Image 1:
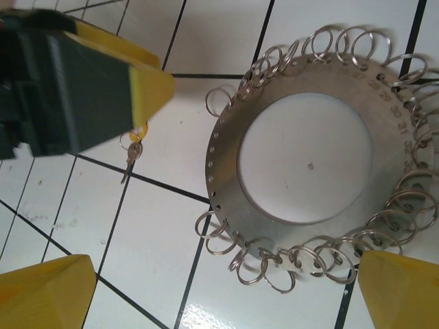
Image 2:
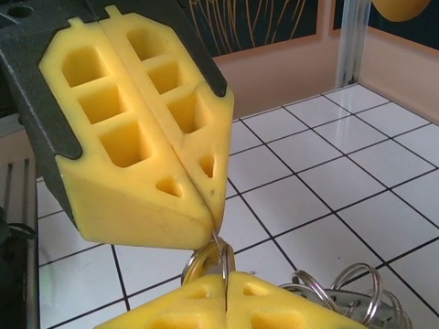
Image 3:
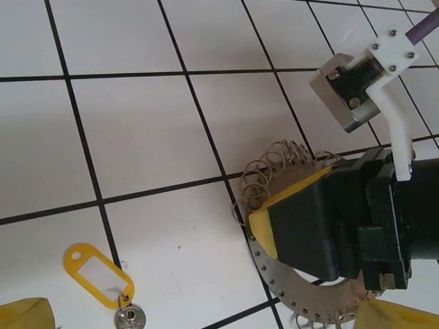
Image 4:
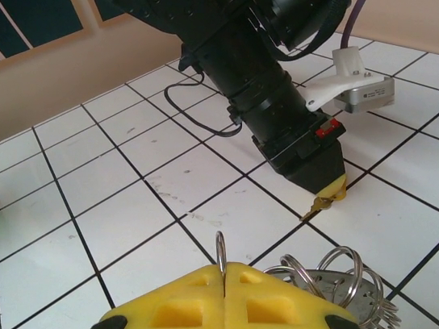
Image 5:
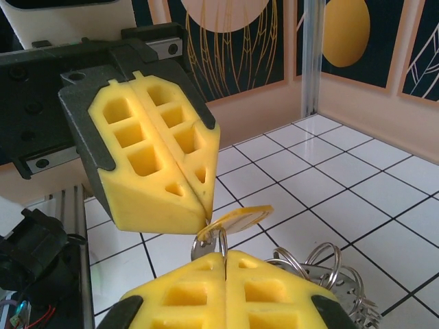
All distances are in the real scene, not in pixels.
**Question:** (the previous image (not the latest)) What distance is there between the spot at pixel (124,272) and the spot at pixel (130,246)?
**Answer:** 3.1 cm

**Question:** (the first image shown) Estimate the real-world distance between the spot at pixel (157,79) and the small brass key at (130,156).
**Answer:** 12.4 cm

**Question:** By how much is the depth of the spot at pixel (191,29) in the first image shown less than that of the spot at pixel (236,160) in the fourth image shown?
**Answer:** 16.8 cm

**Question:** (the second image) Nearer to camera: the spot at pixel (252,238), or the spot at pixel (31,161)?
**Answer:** The spot at pixel (252,238)

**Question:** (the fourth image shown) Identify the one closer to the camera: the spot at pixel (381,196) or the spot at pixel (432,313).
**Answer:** The spot at pixel (432,313)

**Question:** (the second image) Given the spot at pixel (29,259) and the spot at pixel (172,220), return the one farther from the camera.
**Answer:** The spot at pixel (29,259)

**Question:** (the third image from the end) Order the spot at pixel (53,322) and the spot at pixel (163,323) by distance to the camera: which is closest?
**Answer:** The spot at pixel (53,322)

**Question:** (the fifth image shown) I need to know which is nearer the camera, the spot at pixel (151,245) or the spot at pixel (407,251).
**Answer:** The spot at pixel (407,251)

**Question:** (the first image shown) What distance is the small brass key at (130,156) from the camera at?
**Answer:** 26.0 cm

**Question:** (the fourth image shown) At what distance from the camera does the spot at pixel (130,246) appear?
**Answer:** 35.0 cm

